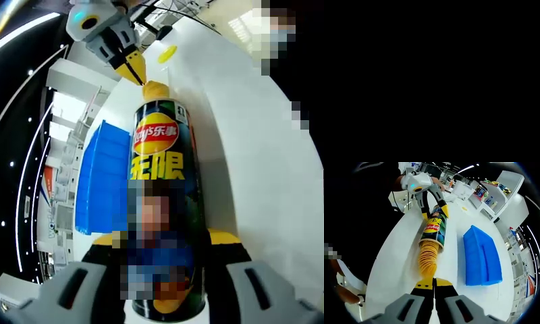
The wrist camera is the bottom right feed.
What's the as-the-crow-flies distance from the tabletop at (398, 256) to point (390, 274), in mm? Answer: 55 mm
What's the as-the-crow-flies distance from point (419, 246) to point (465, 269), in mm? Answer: 174 mm
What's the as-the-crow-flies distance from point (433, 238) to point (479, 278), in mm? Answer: 159 mm
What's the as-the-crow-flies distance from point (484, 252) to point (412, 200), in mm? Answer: 1858 mm
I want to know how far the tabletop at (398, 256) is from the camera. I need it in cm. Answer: 17 cm
